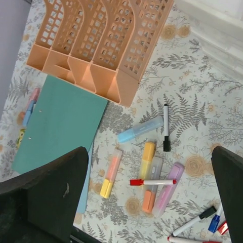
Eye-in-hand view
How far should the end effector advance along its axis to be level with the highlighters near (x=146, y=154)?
17.2 cm
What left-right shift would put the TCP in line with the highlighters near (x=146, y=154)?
left by 0.8 cm
